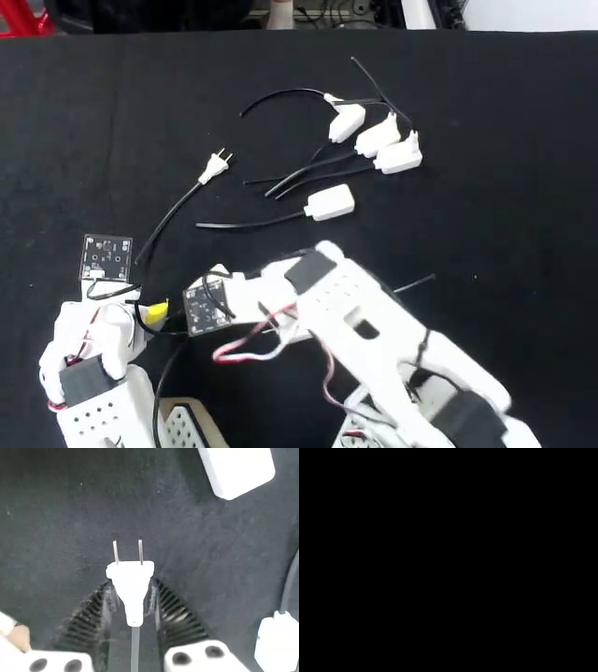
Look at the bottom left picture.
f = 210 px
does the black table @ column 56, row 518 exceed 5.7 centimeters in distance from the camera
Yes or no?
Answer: Yes.
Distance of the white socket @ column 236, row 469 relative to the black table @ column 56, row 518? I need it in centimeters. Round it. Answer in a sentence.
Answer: Between the black table @ column 56, row 518 and the white socket @ column 236, row 469, the distance is 11 centimeters.
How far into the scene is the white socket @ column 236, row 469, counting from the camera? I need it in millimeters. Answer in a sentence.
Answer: The camera sees the white socket @ column 236, row 469 at a depth of 119 millimeters.
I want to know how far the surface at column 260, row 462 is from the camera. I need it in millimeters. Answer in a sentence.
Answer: The distance from the camera to the surface at column 260, row 462 is 118 millimeters.
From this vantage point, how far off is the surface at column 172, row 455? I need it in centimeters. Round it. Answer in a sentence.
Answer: Relative to the camera, the surface at column 172, row 455 sits at a depth of 13 centimeters.
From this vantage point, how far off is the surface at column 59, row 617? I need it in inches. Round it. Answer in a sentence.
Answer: The depth of the surface at column 59, row 617 is 7 inches.
